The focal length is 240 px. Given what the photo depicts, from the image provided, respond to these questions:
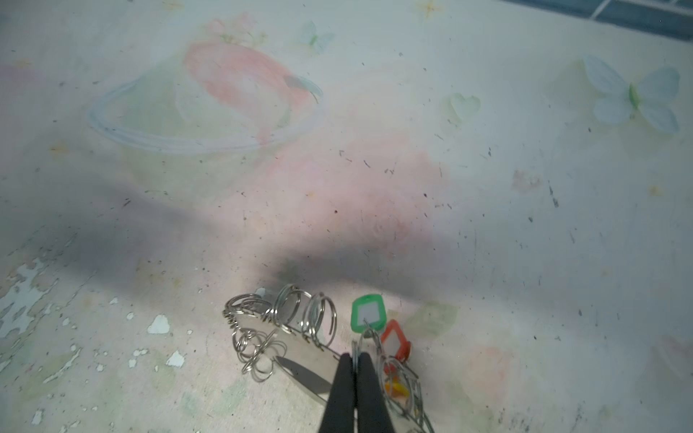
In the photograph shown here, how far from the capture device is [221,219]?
10.11 inches

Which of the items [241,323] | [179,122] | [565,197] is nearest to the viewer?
[241,323]

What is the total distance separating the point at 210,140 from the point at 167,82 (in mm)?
96

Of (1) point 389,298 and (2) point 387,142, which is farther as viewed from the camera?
(2) point 387,142

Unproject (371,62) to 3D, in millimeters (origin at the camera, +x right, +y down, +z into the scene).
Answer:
(23, -185, 294)

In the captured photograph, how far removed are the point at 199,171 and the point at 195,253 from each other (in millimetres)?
85

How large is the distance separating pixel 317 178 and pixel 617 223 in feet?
1.021

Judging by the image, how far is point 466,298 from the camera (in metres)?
0.236

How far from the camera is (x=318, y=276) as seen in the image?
0.243 m

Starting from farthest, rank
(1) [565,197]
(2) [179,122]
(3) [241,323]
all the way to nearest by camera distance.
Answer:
(2) [179,122]
(1) [565,197]
(3) [241,323]

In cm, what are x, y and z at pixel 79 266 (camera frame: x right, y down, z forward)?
(-28.1, 3.8, 25.0)

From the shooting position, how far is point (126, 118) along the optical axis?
285 mm

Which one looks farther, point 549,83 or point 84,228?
point 549,83

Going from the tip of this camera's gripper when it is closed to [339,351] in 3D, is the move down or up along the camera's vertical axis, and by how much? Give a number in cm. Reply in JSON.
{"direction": "down", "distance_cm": 5.9}

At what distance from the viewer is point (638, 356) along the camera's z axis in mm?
222

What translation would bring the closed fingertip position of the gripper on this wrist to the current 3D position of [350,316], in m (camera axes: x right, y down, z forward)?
(-0.001, 0.030, 0.140)

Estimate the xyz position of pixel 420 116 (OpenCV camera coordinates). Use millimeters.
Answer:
(77, -117, 278)

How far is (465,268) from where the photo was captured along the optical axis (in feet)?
0.794

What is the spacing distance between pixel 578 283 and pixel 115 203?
481 mm

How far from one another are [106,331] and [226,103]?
0.253 meters

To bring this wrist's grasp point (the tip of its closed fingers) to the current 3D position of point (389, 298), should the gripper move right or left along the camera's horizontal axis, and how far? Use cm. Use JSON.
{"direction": "right", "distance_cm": 3.7}

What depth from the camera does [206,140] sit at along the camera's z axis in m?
0.276

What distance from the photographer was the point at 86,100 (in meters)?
0.291

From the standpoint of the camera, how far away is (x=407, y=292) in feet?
0.781

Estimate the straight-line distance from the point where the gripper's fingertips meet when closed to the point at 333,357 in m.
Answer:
0.112

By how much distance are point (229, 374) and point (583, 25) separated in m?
0.542
